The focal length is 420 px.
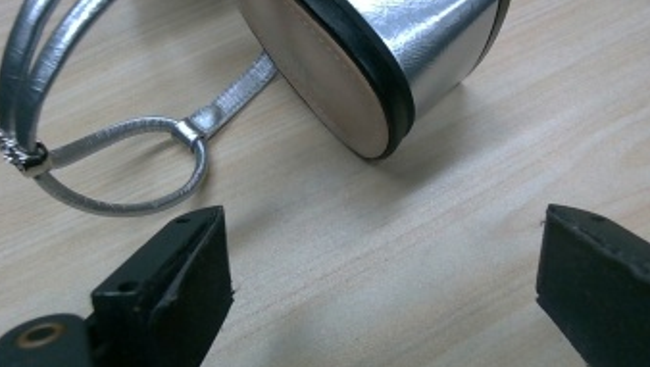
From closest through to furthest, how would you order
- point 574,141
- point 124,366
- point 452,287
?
point 124,366
point 452,287
point 574,141

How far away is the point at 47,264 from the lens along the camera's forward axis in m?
0.144

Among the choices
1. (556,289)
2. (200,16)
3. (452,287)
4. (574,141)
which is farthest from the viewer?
(200,16)

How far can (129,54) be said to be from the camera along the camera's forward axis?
7.58 inches

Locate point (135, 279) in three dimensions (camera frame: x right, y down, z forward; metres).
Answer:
(-0.029, 0.015, 0.066)

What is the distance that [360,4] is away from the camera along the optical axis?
113mm

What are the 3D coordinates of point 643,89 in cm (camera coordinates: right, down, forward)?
(12.0, -3.6, 15.0)

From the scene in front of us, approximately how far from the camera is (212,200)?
14.9 centimetres

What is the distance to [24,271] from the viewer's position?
0.144m

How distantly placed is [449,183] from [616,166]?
5.7 cm

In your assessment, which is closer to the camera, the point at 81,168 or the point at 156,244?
the point at 156,244

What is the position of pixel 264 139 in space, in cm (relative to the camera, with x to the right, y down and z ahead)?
(-2.2, -1.7, 16.0)

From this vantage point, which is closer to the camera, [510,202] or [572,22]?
[510,202]

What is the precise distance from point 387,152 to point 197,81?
9.3cm

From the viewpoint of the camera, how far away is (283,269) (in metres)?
0.132

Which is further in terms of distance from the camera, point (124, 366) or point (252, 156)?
point (252, 156)

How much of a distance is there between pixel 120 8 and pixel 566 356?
23.4cm

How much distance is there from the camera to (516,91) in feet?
0.514

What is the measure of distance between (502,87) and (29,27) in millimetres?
147

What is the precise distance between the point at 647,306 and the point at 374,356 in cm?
7.2

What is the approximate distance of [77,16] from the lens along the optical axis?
0.098 meters

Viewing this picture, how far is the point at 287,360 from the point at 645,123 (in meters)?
0.147

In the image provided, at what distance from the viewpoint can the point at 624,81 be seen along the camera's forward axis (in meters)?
0.153
